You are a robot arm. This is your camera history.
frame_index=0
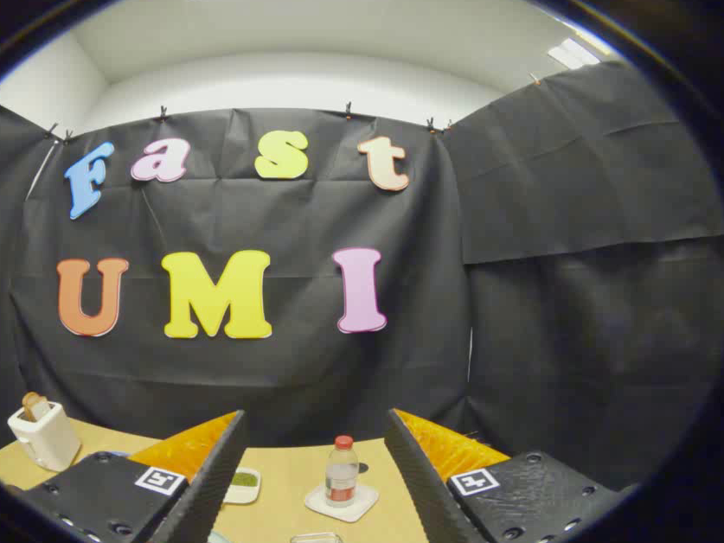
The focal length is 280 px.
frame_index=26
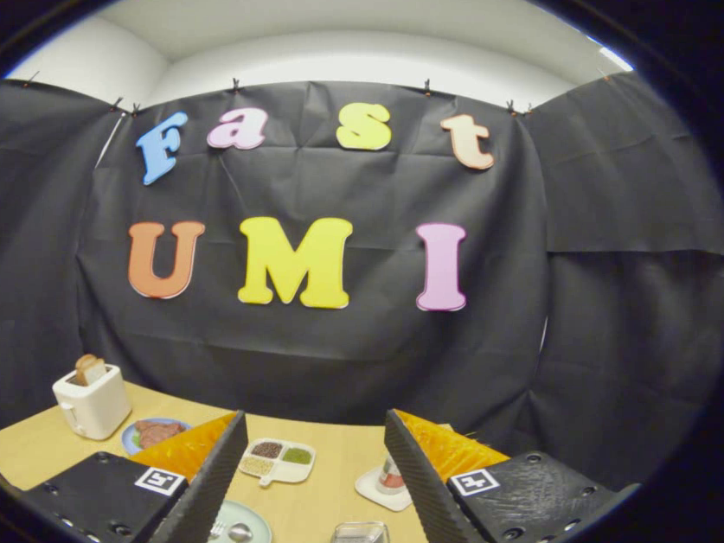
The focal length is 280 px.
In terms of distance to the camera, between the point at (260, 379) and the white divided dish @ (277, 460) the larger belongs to the point at (260, 379).
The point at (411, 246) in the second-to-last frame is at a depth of 0.987 m.
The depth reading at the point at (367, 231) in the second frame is 0.864 m.
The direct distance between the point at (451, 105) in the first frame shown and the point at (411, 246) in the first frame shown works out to 1.072 m.
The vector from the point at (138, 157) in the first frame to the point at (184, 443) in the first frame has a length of 1.212 m.
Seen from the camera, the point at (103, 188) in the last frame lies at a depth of 0.740 m.
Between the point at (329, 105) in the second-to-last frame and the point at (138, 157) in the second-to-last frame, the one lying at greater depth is the point at (329, 105) in the second-to-last frame.
